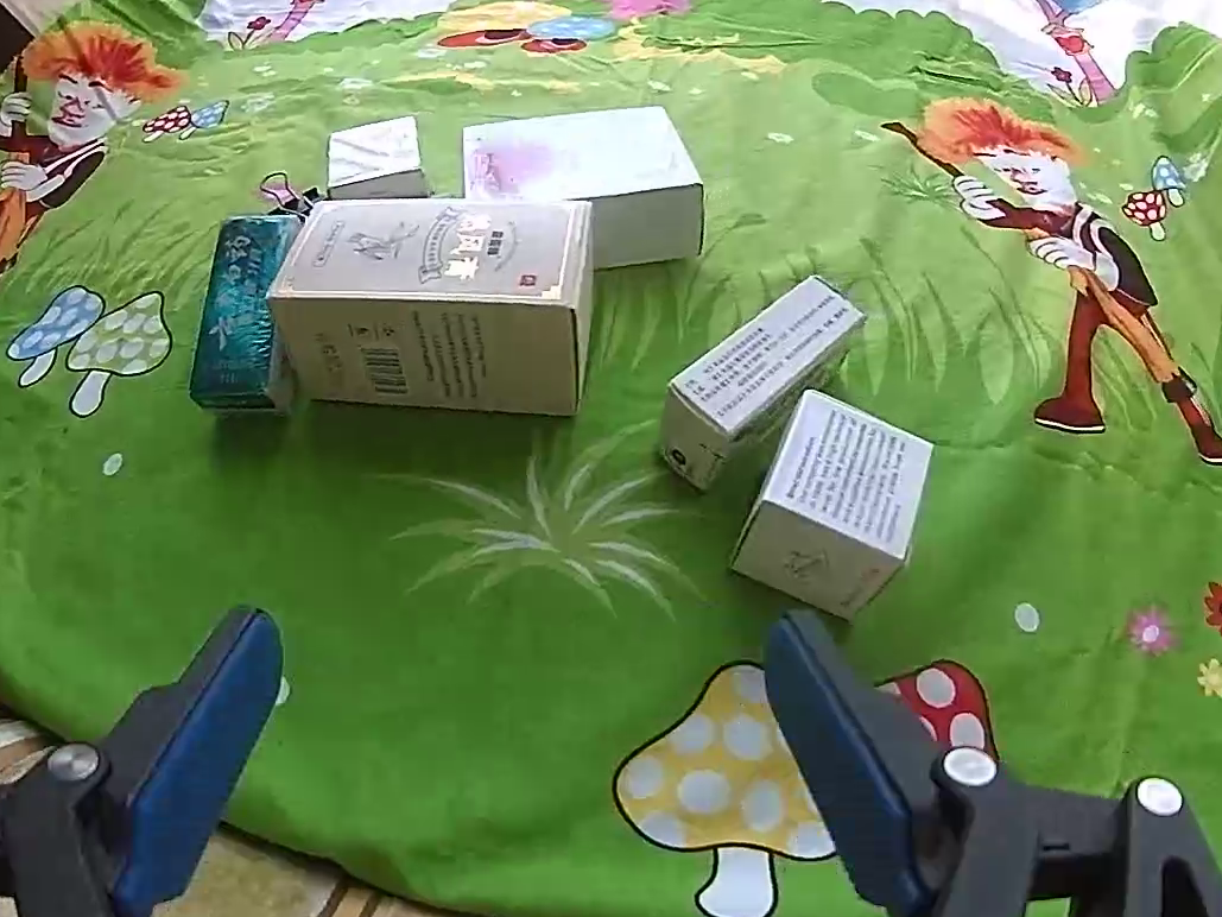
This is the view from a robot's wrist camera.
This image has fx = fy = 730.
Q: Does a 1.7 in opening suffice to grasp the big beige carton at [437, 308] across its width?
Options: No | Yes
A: No
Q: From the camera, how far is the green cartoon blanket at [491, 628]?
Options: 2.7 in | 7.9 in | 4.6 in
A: 7.9 in
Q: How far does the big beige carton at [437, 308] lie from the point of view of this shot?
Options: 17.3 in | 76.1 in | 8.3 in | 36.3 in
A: 8.3 in
